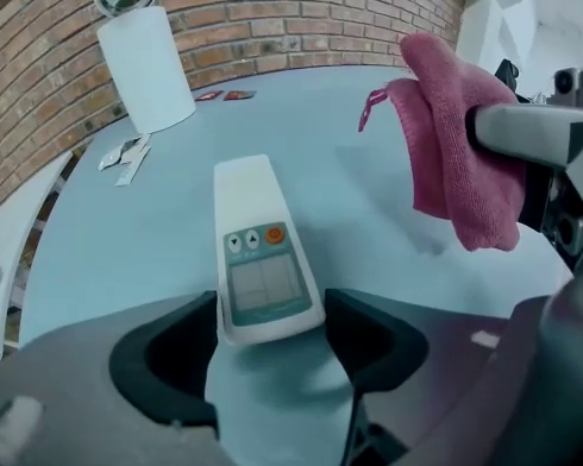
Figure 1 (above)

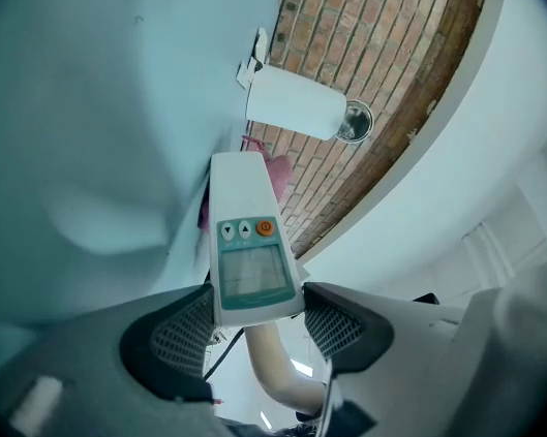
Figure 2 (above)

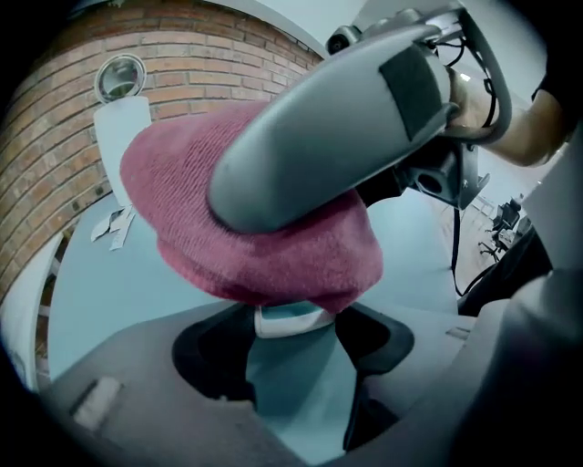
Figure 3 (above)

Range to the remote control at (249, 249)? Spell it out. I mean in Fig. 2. ten centimetres
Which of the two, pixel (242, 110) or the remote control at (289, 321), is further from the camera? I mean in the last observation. the remote control at (289, 321)
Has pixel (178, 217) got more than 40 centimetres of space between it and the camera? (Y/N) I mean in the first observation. N
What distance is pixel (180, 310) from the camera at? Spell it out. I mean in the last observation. eight centimetres
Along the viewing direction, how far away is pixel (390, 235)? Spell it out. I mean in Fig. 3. seventeen centimetres
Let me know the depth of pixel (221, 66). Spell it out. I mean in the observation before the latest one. ten centimetres
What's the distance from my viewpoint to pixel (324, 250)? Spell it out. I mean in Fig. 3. six centimetres
